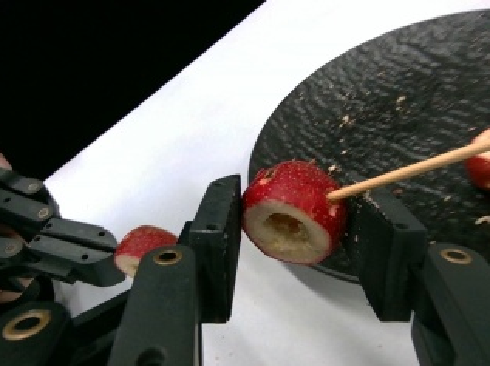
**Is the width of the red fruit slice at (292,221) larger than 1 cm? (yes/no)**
Yes

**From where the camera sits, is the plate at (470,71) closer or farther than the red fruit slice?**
Farther

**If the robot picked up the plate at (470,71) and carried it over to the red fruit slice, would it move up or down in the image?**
Down

